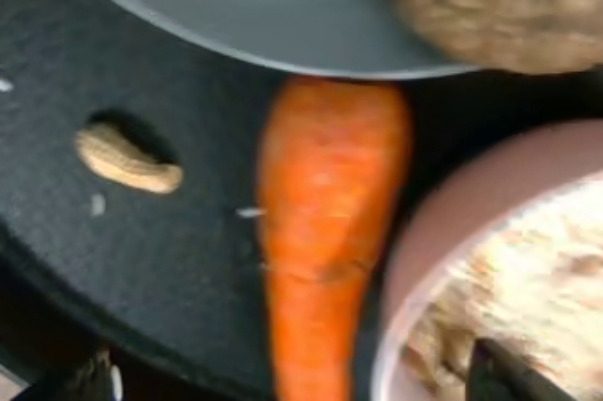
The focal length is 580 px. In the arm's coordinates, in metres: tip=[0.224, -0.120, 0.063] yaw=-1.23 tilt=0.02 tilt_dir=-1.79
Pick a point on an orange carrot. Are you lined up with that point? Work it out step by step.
Orange carrot: pixel (321, 265)
Where the gripper would land: (288, 220)
Error right in the image ≈ 0.009 m
Error up in the image ≈ -0.012 m
Image right, in the arm's axes = (cos(yaw), sin(yaw)) = (cos(-1.23), sin(-1.23)) = (0.334, -0.942)
Image up, in the arm's axes = (-sin(yaw), cos(yaw)) = (0.942, 0.334)
Move = error right × image right + error up × image up = 0.009 × (0.334, -0.942) + (-0.012) × (0.942, 0.334) = (-0.008, -0.012) m
Target = tip + move = (0.224, -0.120) + (-0.008, -0.012) = (0.216, -0.132) m
Length of the move = √((-0.008)² + (-0.012)²) = 0.014 m
Lined up (within 0.02 m)? 0.014 < 0.02, so yes
